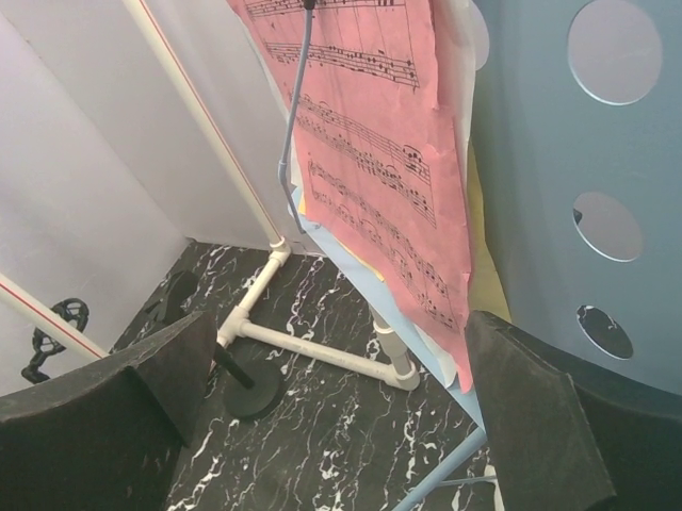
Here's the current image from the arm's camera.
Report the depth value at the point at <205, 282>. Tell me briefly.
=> 1023 mm or so.
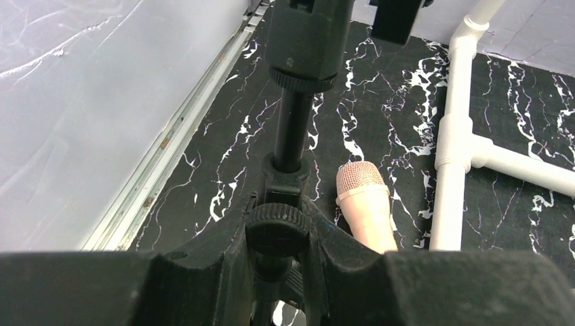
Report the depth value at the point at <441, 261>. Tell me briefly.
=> 33 mm or so.
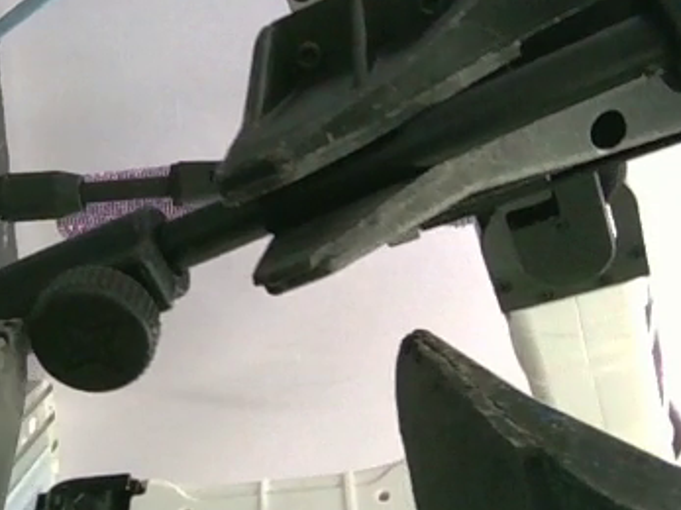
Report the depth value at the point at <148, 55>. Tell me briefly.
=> 767 mm or so.
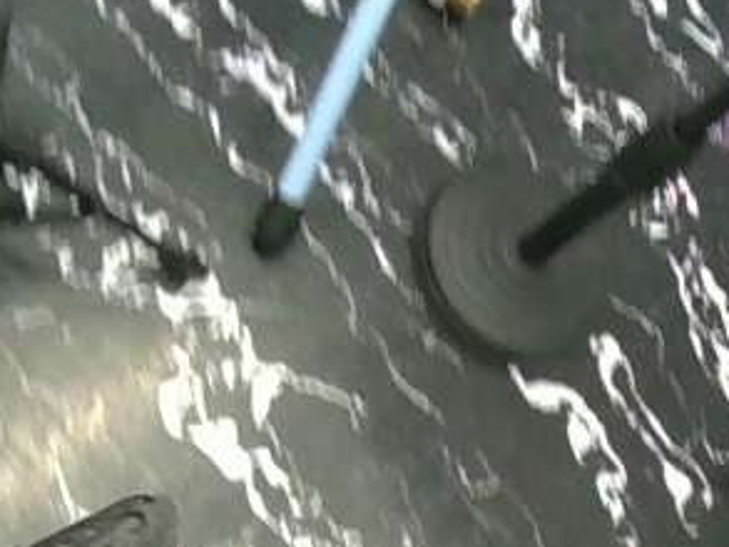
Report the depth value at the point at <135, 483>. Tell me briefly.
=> 449 mm or so.
